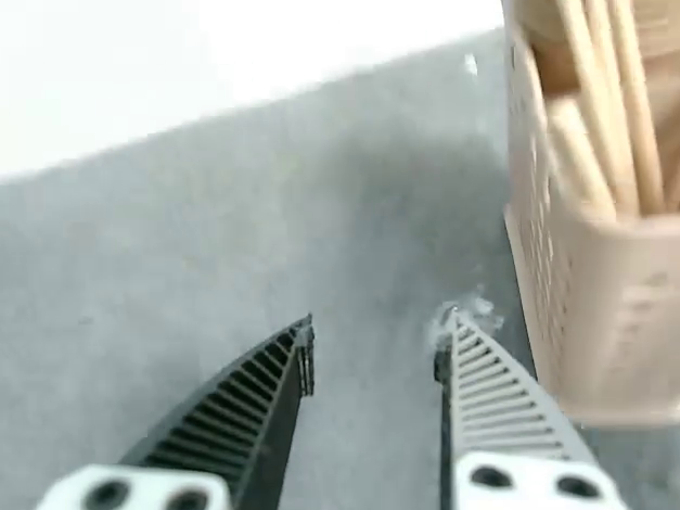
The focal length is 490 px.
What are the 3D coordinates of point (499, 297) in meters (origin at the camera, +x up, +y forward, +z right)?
(-0.025, 0.287, 0.093)

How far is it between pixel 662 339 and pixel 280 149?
0.320 meters

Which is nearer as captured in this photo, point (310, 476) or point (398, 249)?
point (310, 476)

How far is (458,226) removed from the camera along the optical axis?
12.70 inches

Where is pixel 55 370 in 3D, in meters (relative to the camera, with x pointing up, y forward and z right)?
(-0.084, 0.357, -0.207)

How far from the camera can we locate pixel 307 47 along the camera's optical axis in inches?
17.01

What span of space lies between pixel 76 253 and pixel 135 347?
130mm

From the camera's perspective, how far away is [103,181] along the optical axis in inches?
18.45

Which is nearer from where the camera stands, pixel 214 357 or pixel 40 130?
pixel 214 357

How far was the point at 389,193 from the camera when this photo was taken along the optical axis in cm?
35.6

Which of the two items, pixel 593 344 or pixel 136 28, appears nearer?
pixel 593 344

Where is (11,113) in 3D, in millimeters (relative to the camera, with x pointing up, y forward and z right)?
(134, 461, -311)

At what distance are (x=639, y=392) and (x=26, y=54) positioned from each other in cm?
50.2

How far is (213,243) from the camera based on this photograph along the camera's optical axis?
0.381 meters

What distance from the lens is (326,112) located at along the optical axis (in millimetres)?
425

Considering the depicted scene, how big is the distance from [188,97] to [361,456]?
360mm

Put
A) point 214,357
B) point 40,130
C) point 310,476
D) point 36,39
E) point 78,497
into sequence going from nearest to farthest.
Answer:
point 78,497 < point 310,476 < point 214,357 < point 36,39 < point 40,130

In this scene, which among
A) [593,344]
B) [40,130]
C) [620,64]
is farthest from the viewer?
[40,130]

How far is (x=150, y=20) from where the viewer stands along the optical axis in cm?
40.3

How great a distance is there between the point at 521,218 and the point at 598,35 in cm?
12.5

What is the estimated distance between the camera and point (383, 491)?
0.815ft

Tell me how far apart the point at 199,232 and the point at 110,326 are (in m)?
0.096

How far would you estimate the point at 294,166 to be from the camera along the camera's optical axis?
401 millimetres
